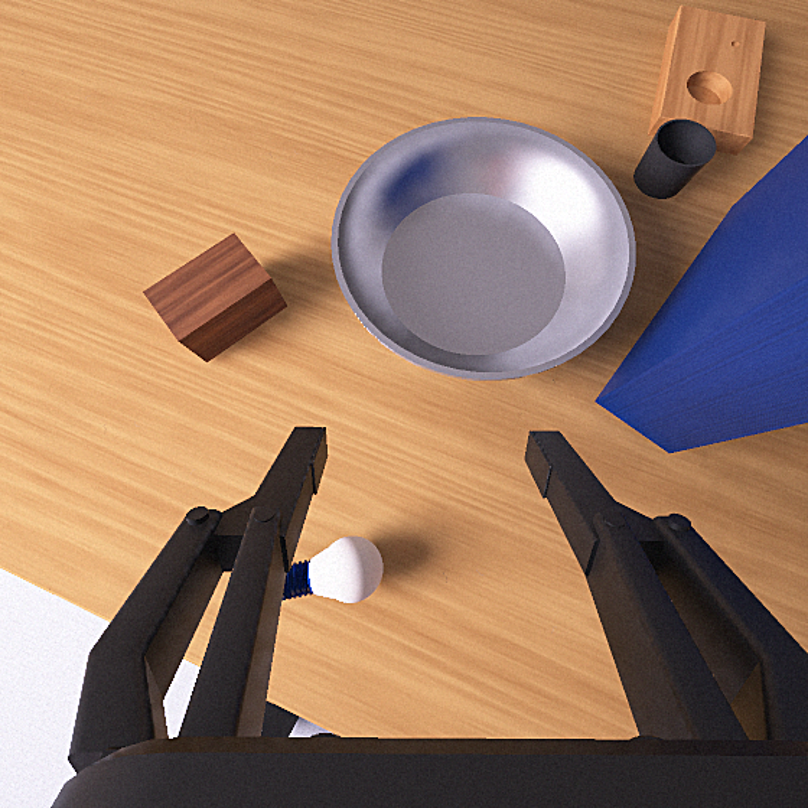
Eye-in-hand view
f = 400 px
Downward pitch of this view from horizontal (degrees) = 75
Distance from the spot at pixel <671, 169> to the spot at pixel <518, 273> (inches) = 3.7
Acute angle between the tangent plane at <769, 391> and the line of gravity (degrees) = 0
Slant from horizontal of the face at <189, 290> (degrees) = 0
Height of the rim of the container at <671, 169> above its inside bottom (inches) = 0.7
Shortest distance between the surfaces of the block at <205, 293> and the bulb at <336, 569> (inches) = 4.2
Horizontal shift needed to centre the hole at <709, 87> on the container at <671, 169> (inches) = 2.4
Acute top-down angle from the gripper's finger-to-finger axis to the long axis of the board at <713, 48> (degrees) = 74
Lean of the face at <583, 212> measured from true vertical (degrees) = 37
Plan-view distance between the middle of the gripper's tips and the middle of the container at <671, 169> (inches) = 8.3
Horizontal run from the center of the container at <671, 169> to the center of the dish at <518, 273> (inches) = 5.0
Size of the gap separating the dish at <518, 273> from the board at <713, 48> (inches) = 3.0
